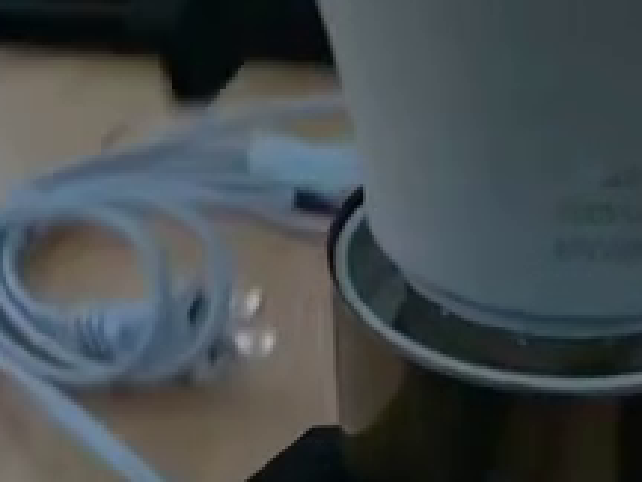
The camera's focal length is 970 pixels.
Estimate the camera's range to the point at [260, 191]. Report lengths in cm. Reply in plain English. From the lens, the point at [260, 191] is about 33.9 cm away.
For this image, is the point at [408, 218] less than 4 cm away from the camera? no
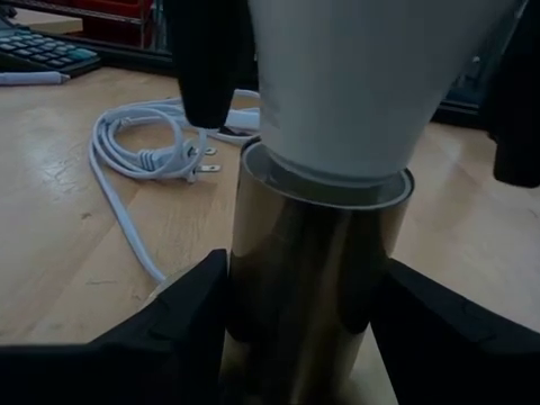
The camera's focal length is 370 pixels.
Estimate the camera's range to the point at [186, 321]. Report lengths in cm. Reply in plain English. From the lens, the point at [186, 321] is about 6.5 cm away.
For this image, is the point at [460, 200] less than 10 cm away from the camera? no
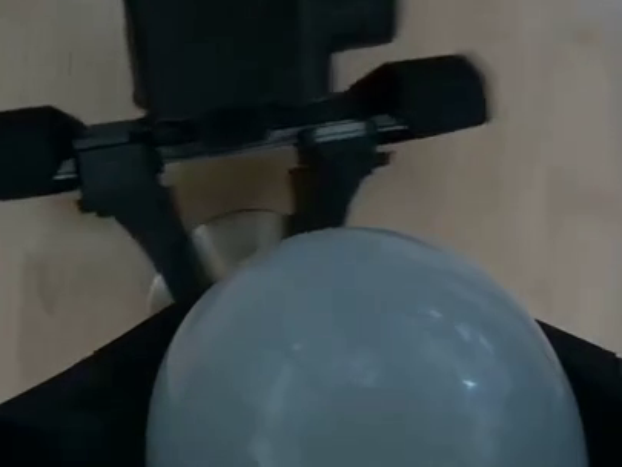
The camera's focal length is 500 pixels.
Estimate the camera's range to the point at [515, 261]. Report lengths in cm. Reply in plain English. From the lens, the point at [515, 261] is about 26.9 cm away.
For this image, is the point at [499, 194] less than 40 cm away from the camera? yes
